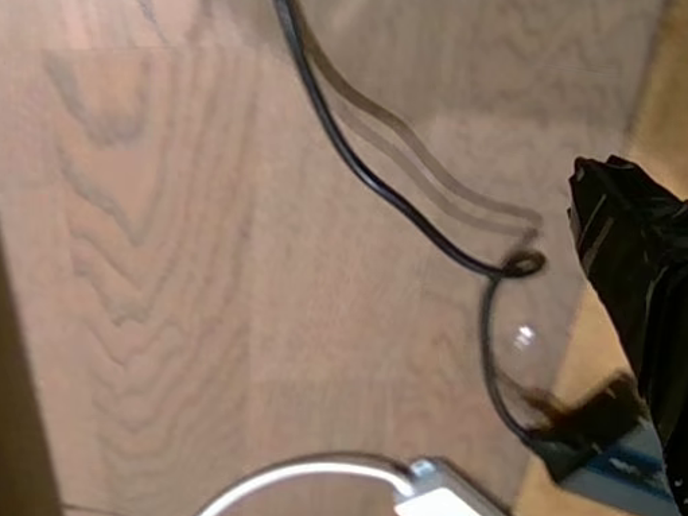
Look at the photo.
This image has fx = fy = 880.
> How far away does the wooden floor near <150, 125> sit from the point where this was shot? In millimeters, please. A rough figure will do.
Depth: 530 millimeters.
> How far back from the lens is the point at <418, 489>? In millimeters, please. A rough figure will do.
Depth: 788 millimeters.
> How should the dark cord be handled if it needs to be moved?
Lift it gently, without yanking.
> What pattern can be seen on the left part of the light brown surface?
It has a wavy wood grain pattern.
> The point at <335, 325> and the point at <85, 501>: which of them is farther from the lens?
Probably the point at <85, 501>.
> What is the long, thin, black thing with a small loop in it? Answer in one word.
Cable
